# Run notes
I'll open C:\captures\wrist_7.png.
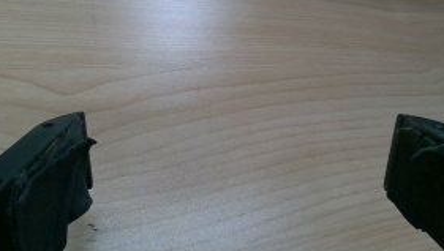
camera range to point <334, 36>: 22.2 cm
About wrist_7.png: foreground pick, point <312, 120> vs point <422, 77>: point <312, 120>
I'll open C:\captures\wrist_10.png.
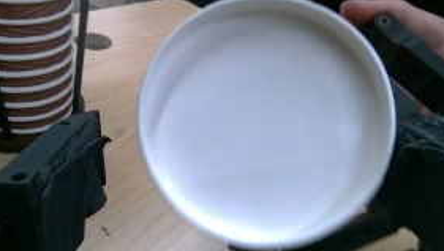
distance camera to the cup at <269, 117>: 10.2 cm
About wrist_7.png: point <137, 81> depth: 15.3 cm
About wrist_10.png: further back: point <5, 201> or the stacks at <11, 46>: the stacks at <11, 46>
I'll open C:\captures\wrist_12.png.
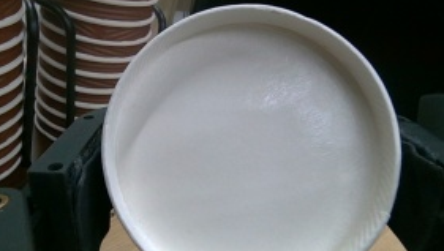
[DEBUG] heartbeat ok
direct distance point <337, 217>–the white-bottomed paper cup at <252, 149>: 2.6 cm
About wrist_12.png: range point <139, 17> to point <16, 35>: 8.6 cm
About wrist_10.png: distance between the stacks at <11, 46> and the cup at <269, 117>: 21.1 cm
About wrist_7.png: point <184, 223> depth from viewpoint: 11.8 cm
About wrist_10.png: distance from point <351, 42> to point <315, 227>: 5.1 cm
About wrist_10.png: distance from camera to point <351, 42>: 9.5 cm
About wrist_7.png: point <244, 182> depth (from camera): 13.5 cm
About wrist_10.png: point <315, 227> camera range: 9.1 cm
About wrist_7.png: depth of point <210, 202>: 12.6 cm
